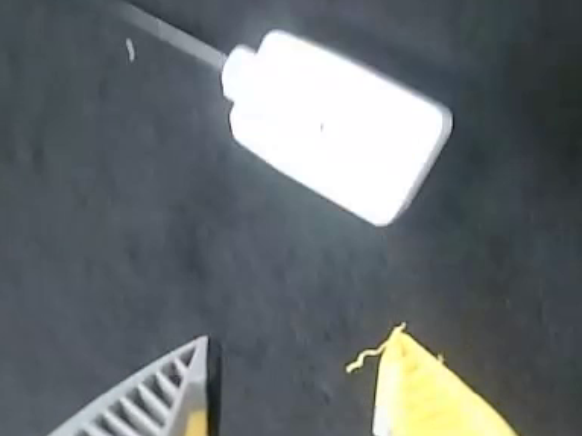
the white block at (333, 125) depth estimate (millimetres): 180
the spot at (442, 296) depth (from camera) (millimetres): 189
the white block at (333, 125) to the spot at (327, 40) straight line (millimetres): 23
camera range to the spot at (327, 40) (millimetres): 185
